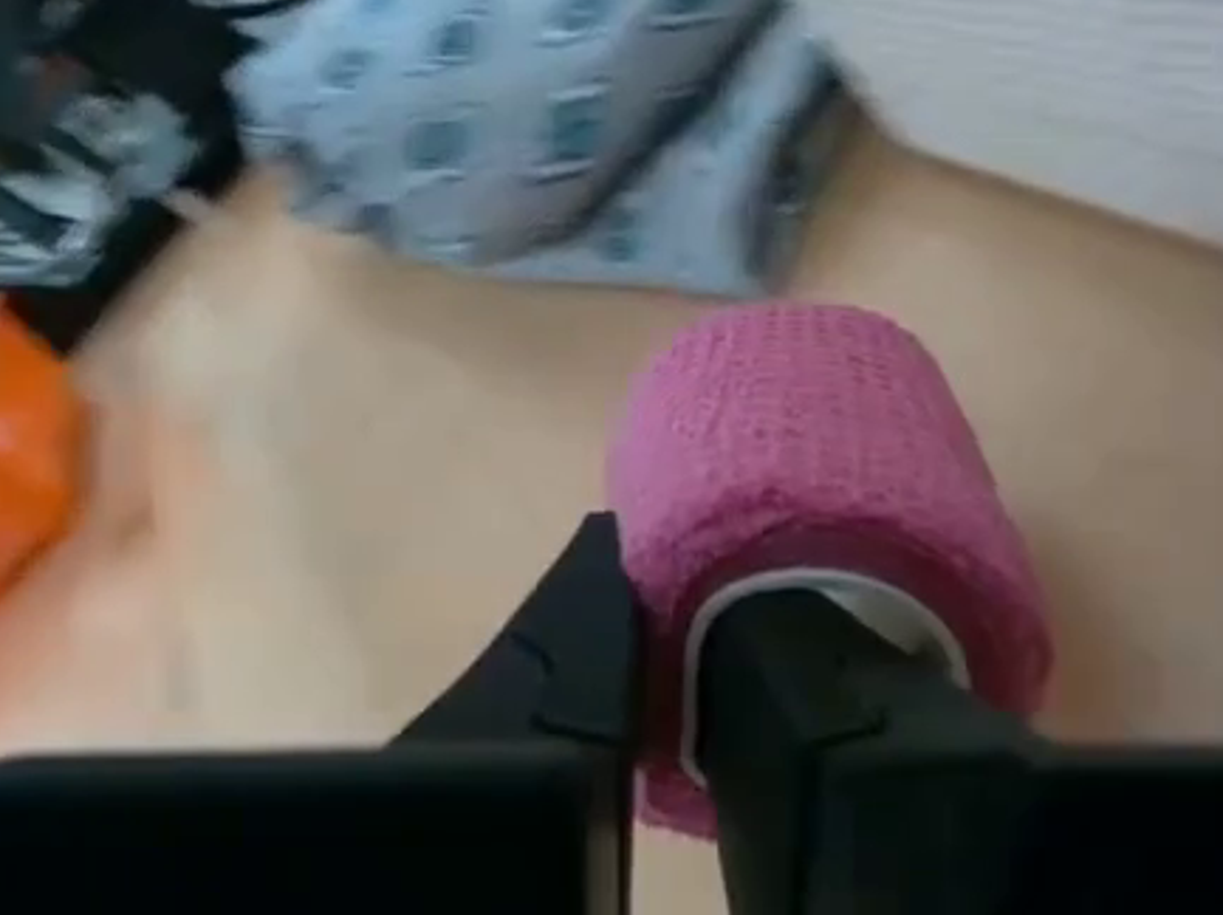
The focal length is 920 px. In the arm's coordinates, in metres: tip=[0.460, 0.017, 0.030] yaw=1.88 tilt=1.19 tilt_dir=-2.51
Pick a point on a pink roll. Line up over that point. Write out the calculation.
Pink roll: pixel (823, 504)
Going straight down, the gripper lands at: (670, 562)
Gap right in the image ≈ 0.027 m
Gap up in the image ≈ -0.012 m, ignoring height (the point only appears above the landing spot because of the viewpoint)
Image right, in the arm's axes = (cos(yaw), sin(yaw)) = (cos(1.88), sin(1.88)) = (-0.304, 0.953)
Image up, in the arm's axes = (-sin(yaw), cos(yaw)) = (-0.953, -0.304)
Move = gap right * image right + gap up * image up = 0.027 * (-0.304, 0.953) + (-0.012) * (-0.953, -0.304) = (0.003, 0.029) m
Goal = tip + move = (0.460, 0.017) + (0.003, 0.029) = (0.463, 0.046) m
Length of the move = sqrt(0.003^2 + 0.029^2) = 0.029 m
Lined up already (within 0.02 m)? 0.029 >= 0.02, so no
